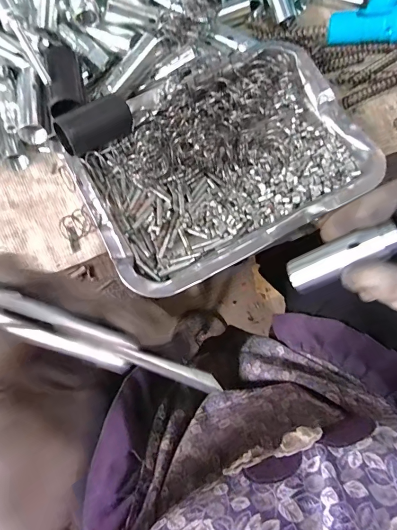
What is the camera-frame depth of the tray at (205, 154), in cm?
33.4
